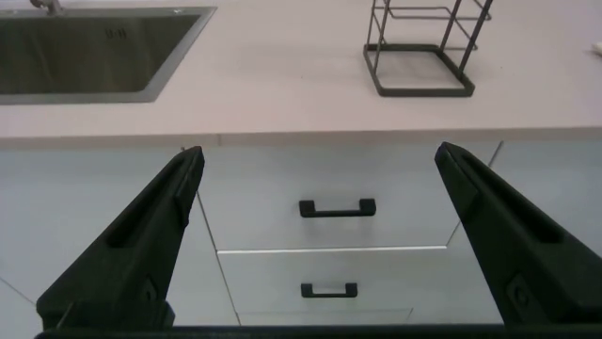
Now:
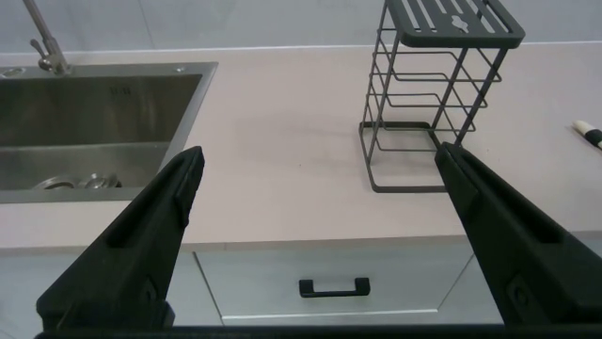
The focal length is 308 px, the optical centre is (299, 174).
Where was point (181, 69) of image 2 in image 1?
[178, 10]
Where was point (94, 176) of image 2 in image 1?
hidden
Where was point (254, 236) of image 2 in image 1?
[251, 127]
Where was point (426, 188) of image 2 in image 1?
[436, 92]
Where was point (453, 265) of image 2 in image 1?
hidden
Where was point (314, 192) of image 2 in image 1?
[316, 96]
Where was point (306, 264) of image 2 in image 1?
[307, 172]
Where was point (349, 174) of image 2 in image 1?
[353, 83]
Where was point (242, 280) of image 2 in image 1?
[238, 196]
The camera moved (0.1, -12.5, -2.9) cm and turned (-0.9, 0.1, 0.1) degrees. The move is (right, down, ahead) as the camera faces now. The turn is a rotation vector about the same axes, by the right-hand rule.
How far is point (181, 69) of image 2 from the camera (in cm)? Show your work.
Same point in image 1: (178, 10)
Lens distortion: small
Corrected for the turn = (178, 10) rotated by (0.9, -0.1, -0.1) degrees = (176, 4)
Parallax in y = 4 − 69 = -65 px
Pixels from centre = 4 − 174 = -170 px
Depth = (focal length × move down − pixels from centre × move ahead) ÷ parallax = (308 × (-12.5) − (-170) × (-2.9)) ÷ (-65) = (-3850 − 493) ÷ (-65) = -4343 ÷ (-65) = 66.8 cm
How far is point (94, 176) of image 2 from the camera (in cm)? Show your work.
Same point in image 1: hidden, so can't triangulate
Depth ≈ 64.6 cm
